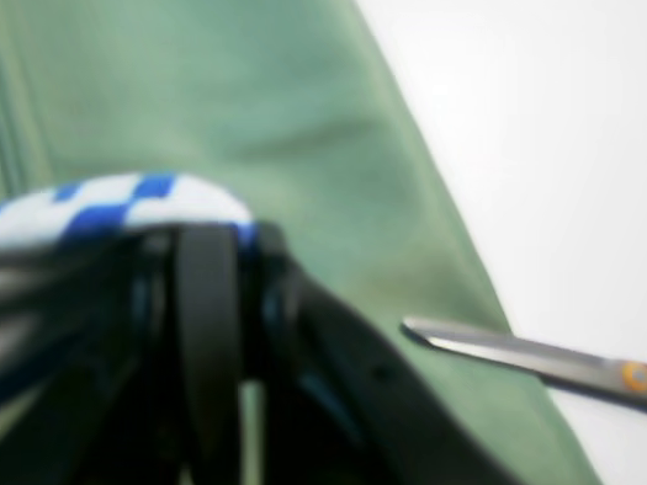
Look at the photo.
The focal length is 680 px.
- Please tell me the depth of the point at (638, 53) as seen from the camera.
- 37.9 centimeters
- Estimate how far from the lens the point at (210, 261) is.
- 10.0 centimeters
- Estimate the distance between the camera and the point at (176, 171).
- 24.3 centimeters
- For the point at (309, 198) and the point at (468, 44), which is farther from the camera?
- The point at (468, 44)
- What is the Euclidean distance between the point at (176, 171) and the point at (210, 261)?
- 15.0 centimeters
